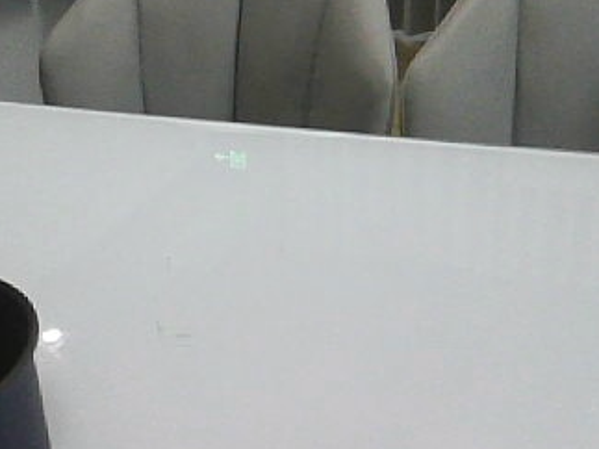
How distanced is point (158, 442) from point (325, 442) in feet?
0.298

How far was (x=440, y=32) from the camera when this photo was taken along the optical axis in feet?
3.639

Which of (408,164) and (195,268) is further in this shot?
(408,164)

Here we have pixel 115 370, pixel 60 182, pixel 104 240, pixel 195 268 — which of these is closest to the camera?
pixel 115 370

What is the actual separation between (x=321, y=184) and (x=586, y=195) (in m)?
0.222

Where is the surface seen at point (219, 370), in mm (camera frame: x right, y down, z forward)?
(-49, 89, 552)

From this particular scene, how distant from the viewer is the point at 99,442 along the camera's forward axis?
489 mm

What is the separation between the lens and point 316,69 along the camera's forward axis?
1.189m

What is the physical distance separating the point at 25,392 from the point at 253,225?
0.350 m

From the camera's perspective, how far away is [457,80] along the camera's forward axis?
109.7 cm

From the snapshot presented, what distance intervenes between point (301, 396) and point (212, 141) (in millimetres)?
443

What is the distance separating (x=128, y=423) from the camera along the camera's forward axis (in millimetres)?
504

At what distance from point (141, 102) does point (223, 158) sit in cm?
44.2

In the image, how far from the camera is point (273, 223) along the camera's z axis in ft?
2.431

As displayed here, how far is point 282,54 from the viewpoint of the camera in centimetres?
122.5

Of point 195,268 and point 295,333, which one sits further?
point 195,268

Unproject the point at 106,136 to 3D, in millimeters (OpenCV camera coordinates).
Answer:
(-200, -91, 947)

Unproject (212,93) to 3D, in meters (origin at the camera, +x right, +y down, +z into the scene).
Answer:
(-0.122, -0.182, 1.283)

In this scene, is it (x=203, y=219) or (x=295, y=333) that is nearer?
(x=295, y=333)

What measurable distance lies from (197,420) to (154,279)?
0.579 feet

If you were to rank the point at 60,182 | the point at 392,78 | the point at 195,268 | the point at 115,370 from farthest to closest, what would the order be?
the point at 392,78 → the point at 60,182 → the point at 195,268 → the point at 115,370

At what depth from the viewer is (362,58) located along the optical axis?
1.114m

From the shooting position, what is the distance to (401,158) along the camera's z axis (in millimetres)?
863
